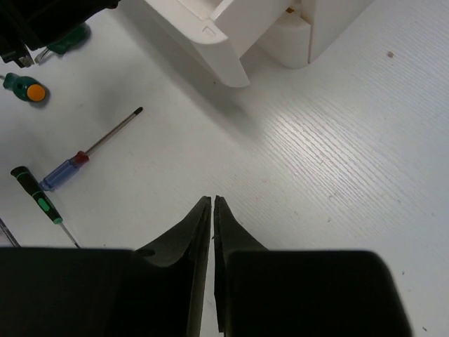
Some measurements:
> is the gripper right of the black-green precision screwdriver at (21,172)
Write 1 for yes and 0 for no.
1
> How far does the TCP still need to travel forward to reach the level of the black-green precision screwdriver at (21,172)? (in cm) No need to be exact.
15 cm in the pointing direction.
